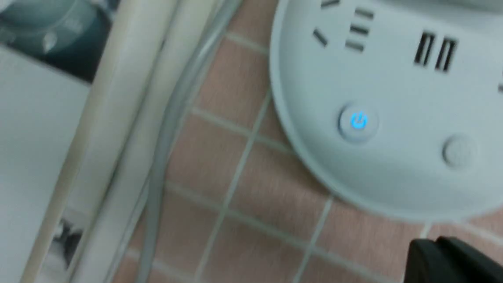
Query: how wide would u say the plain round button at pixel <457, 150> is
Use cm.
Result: 1.4 centimetres
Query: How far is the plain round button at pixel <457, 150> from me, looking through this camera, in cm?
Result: 16.4 centimetres
